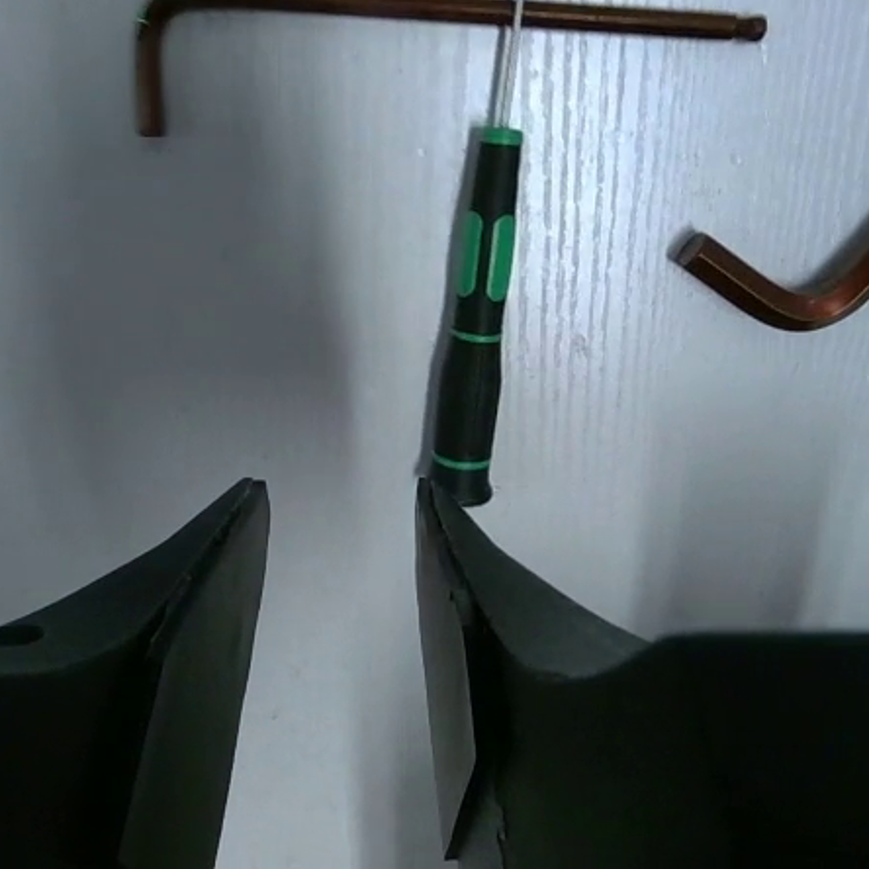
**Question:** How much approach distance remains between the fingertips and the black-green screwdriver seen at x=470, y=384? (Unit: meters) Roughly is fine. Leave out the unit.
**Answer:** 0.05

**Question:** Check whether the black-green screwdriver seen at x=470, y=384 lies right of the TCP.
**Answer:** Yes

